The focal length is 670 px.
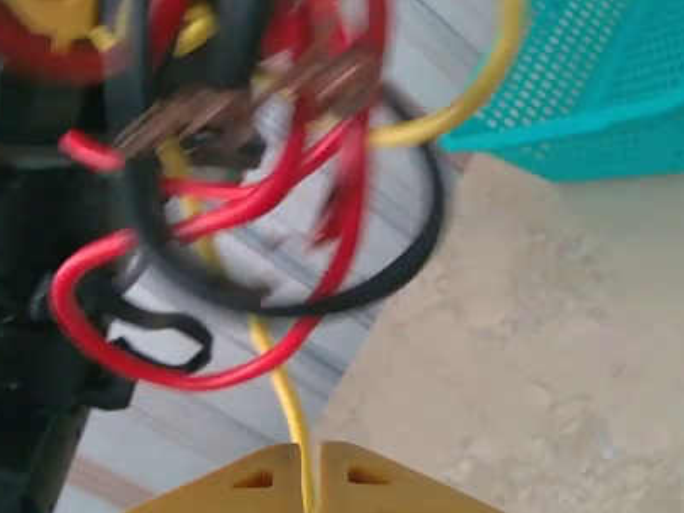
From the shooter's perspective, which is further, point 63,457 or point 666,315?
point 666,315

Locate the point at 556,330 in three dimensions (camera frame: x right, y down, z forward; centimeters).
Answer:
(15.7, 5.5, 50.0)

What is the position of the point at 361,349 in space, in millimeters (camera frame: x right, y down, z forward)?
(20, 98, 709)

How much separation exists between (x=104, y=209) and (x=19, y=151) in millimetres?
31

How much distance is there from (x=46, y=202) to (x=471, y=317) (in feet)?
1.536

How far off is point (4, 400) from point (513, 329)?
40.8 cm

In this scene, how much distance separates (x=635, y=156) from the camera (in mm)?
478

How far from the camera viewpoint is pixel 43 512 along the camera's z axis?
23.6cm

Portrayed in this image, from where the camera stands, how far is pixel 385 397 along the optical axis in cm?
62.8

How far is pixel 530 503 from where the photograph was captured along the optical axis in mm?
434

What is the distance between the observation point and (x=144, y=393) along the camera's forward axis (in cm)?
68.9

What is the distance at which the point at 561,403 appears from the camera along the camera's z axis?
46.0 cm

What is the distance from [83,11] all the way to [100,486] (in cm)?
64.6

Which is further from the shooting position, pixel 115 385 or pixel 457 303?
pixel 457 303

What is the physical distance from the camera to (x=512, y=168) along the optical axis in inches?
26.54

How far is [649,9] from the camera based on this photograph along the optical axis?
62.9 cm

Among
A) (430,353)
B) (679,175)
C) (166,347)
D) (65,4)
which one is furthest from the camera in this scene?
(166,347)

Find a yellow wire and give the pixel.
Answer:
(281, 378)
